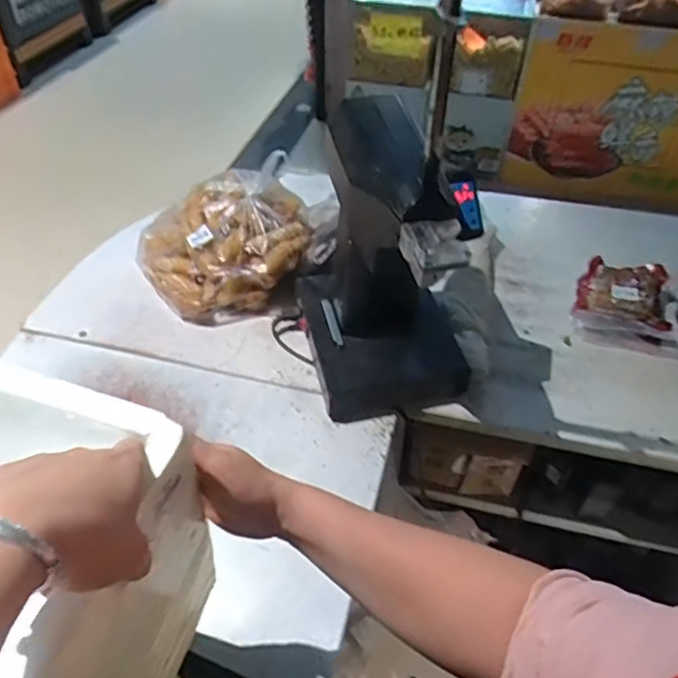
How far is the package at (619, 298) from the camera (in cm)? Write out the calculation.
Edges: (577, 280), (677, 302)
True size ≈ 17.4 cm
Size in the image = sqrt((677 - 577)^2 + (302 - 280)^2) = 102 px
Focal length ≈ 600 px
Distance from the camera = focal length * true size / size in the image = 600 * 17.4 / 102 = 102.4 cm
